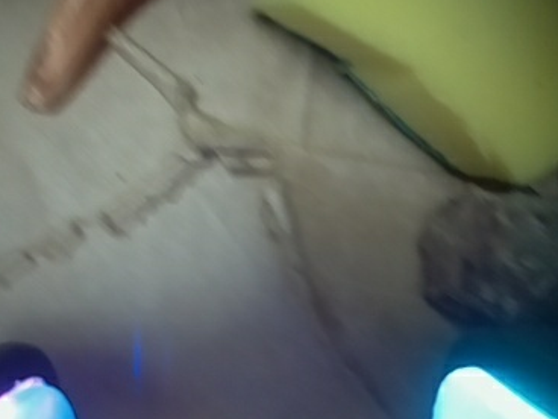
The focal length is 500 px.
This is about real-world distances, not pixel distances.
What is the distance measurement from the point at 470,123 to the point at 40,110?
0.08 m

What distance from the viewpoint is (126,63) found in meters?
0.10

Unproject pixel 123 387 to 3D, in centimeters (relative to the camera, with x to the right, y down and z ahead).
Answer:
(-3.1, 3.6, 9.8)

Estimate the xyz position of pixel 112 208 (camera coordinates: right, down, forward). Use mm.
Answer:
(-34, 0, 101)

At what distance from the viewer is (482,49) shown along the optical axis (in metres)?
0.09

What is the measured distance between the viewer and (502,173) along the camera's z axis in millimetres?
94

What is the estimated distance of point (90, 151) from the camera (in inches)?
3.98

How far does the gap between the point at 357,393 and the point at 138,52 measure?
8.6 cm

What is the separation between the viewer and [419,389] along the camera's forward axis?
10.9 cm

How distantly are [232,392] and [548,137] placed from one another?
0.08m

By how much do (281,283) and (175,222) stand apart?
0.03 meters

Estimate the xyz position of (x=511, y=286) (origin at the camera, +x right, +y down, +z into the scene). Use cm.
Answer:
(3.8, 1.3, 8.3)

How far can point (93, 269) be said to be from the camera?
0.10 metres

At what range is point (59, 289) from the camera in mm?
98

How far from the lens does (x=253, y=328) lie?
0.341 ft

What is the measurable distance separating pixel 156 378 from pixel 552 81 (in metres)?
0.09

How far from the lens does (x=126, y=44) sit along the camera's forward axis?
10.4cm

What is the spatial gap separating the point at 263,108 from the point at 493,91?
0.149 feet
